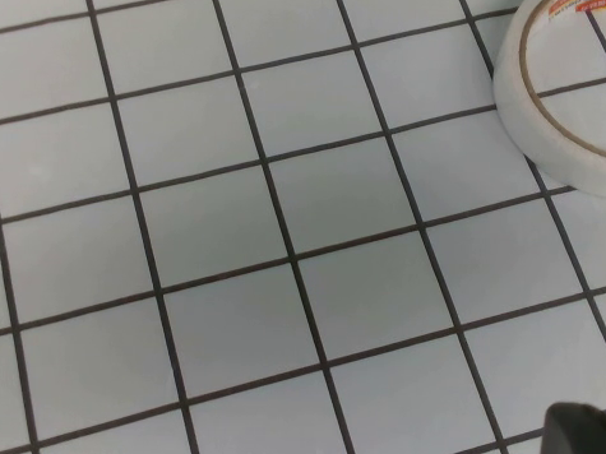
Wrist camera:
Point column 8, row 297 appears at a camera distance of 28.0 cm.
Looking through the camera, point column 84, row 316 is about 27.8 cm away.
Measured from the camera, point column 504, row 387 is 27.3 cm away.
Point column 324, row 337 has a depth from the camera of 27.8 cm.
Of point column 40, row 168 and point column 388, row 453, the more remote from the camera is point column 40, row 168.
